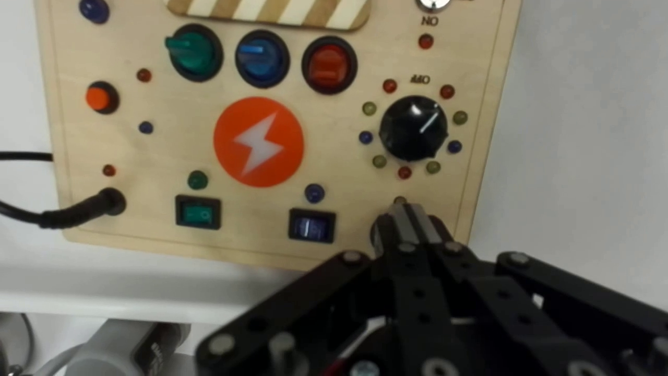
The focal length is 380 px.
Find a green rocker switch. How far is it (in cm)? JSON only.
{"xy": [198, 212], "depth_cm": 17.7}
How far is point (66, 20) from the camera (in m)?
0.157
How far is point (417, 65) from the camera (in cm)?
15.0
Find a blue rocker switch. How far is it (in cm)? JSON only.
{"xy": [312, 225], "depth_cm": 17.5}
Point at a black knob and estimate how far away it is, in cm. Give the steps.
Pixel: (414, 128)
Edges: (396, 157), (431, 99)
Size in the image = √((431 - 396)² + (157 - 99)²) = 68 px
Real size ≈ 2.7 cm
Distance = focal length × real size / size in the image = 380 × 2.7 / 68 = 15.1 cm
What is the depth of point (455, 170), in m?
0.162
